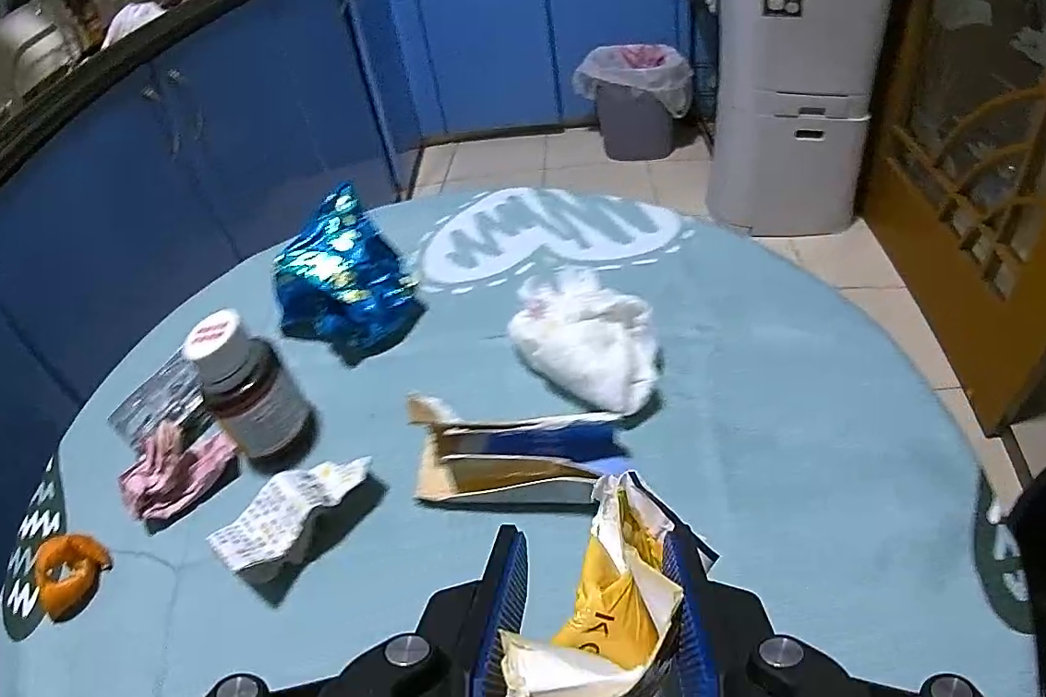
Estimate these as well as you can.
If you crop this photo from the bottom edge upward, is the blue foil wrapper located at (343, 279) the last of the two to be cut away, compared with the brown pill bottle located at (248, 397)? Yes.
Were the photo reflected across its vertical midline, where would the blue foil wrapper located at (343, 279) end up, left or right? Right.
